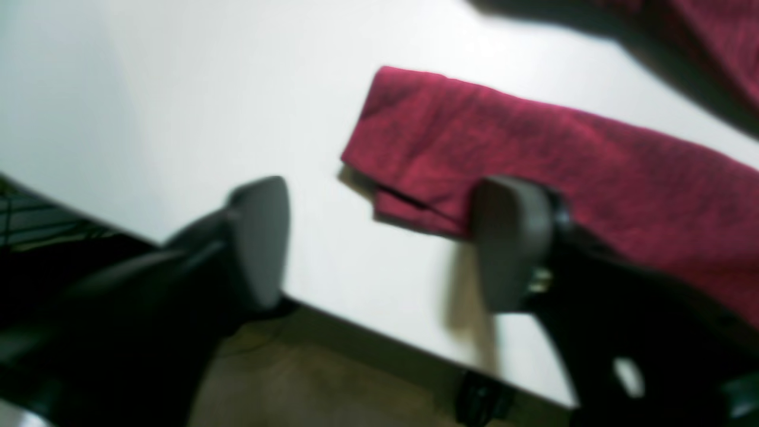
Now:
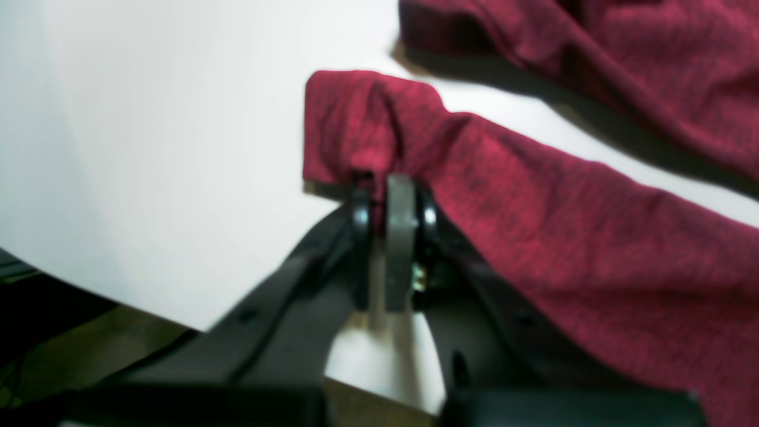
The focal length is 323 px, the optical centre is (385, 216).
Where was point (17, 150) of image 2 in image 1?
[66, 87]
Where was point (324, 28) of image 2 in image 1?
out of view
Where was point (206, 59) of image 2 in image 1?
out of view
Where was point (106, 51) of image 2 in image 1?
out of view
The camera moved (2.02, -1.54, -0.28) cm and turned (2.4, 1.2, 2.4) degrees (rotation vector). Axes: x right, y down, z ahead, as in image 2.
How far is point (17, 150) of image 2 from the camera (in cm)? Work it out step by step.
Match in image 1: (66, 87)
Lens distortion: too large to triangulate
Estimated depth ≈ 14.2 cm
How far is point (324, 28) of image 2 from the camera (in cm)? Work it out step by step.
Match in image 1: out of view, so can't triangulate
Estimated depth ≈ 13.6 cm
